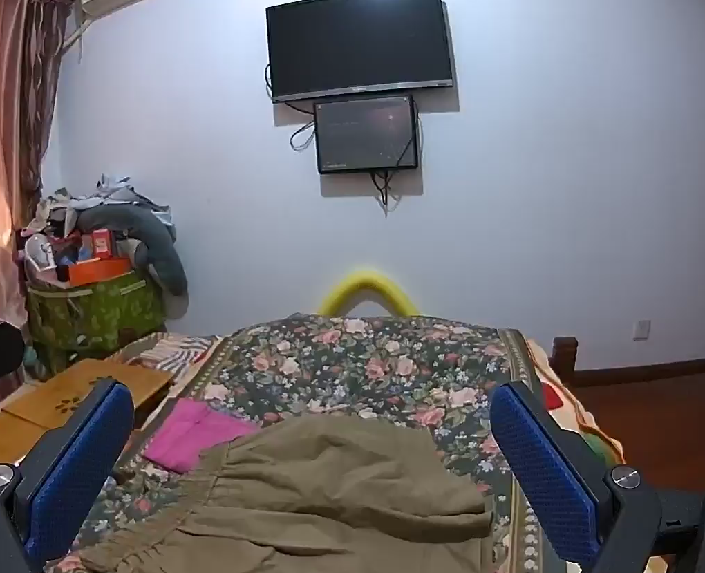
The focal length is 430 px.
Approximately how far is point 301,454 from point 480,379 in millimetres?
394

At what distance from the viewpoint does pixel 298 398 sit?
87.5 centimetres

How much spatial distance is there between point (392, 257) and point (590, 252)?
33.52 inches

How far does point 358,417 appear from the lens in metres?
0.710

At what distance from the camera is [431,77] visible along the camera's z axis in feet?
4.807

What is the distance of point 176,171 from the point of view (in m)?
1.813

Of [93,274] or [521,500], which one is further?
[93,274]

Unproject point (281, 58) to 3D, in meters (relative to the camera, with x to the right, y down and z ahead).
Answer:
(-0.271, -0.924, 1.540)

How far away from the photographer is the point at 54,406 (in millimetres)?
797

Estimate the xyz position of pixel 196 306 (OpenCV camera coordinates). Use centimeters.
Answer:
(-74.6, 10.1, 196.1)

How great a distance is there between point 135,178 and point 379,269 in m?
1.257

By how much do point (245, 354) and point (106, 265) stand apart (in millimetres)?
1012

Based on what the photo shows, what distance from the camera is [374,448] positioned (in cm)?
56.7

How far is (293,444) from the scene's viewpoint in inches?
21.76

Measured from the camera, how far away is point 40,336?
5.293ft

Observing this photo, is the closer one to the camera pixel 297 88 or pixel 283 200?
pixel 297 88

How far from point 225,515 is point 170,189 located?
1.749 meters

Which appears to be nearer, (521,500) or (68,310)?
(521,500)

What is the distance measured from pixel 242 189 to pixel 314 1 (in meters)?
0.878

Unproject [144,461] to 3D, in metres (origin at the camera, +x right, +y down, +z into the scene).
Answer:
(-0.350, 0.306, 0.628)

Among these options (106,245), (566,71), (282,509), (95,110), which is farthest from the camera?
(95,110)

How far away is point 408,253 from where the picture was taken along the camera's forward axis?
5.655 ft

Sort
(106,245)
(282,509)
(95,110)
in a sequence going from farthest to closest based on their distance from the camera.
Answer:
(95,110) > (106,245) > (282,509)
